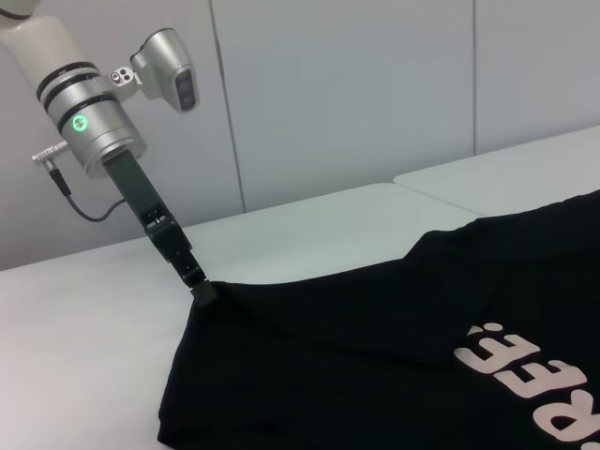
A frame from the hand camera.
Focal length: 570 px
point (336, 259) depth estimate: 60.7 cm
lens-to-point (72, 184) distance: 76.1 cm
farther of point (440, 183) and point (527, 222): point (440, 183)
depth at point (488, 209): 69.1 cm
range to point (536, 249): 55.7 cm
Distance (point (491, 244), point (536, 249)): 4.3 cm
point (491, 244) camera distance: 58.0 cm
